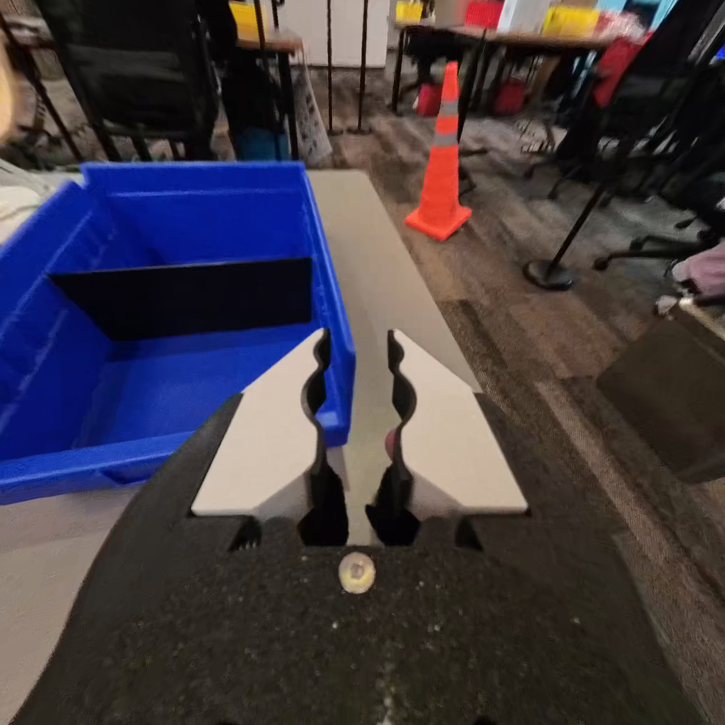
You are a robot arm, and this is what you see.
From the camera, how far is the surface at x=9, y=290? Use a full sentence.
In camera coordinates, the surface at x=9, y=290 has a depth of 0.6 feet.
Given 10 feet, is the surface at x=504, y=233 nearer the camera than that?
yes
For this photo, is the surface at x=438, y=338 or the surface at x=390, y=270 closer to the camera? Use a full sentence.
For the surface at x=438, y=338 versus the surface at x=390, y=270, closer to the camera is the surface at x=438, y=338.
